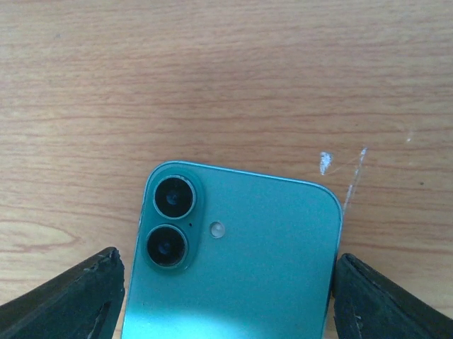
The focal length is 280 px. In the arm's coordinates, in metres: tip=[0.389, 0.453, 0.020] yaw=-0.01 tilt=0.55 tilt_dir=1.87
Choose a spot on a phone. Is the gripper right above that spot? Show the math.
Phone: pixel (235, 258)
Where the gripper would land: (231, 261)
Gap right in the image ≈ 0.002 m
Gap up in the image ≈ 0.001 m
Image right, in the arm's axes = (cos(yaw), sin(yaw)) = (cos(-0.01), sin(-0.01)) = (1.000, -0.010)
Image up, in the arm's axes = (-sin(yaw), cos(yaw)) = (0.010, 1.000)
Move = gap right × image right + gap up × image up = 0.002 × (1.000, -0.010) + 0.001 × (0.010, 1.000) = (0.002, 0.001) m
Goal = tip + move = (0.389, 0.453) + (0.002, 0.001) = (0.391, 0.454) m
Distance to move = √(0.002² + 0.001²) = 0.002 m
Lined up (within 0.02 m)? 0.002 < 0.02, so yes
